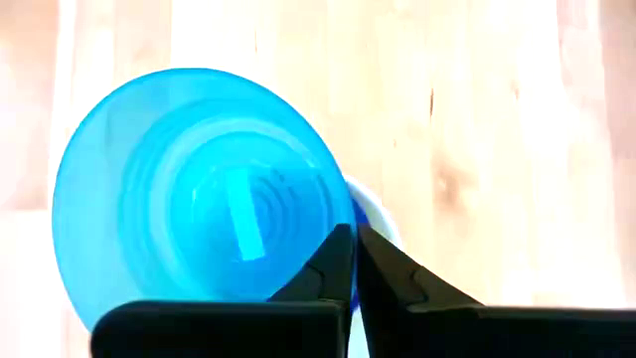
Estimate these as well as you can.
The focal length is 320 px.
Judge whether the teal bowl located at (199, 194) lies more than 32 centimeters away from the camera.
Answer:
no
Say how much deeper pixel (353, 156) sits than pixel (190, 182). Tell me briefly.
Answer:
Close to 15.8 centimeters.
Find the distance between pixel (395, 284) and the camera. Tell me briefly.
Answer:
Approximately 6.6 centimeters.
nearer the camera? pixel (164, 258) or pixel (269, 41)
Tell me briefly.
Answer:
Pixel (164, 258).
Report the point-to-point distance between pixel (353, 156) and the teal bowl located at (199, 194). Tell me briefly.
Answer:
Looks like 17.9 centimeters.
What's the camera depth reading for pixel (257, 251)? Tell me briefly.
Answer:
It's 13.6 centimeters away.
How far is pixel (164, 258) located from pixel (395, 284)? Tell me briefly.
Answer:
~10.7 centimeters
